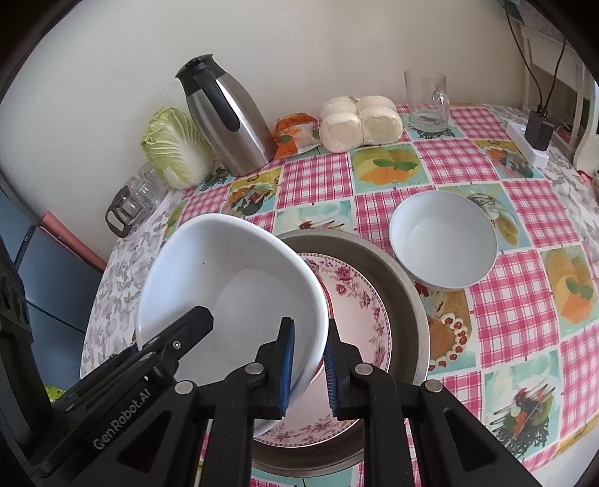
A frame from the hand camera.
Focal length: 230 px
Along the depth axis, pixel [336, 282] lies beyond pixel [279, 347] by 0.125 meters.
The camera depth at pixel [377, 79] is 0.394 meters.
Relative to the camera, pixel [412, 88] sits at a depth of 0.288 meters.
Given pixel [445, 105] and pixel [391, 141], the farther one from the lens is pixel [391, 141].
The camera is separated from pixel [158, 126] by 0.344 meters.
